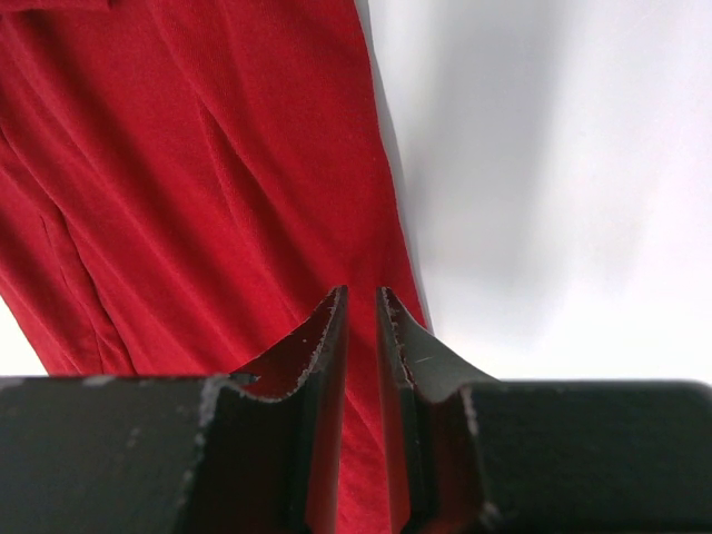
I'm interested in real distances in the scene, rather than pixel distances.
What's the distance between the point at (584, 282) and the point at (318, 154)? 9.9 cm.
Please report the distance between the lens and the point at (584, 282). 14.5 cm.
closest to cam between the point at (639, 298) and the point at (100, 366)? The point at (639, 298).
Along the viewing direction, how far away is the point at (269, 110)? 14.5 cm.
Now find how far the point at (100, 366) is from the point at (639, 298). 27.9 cm.
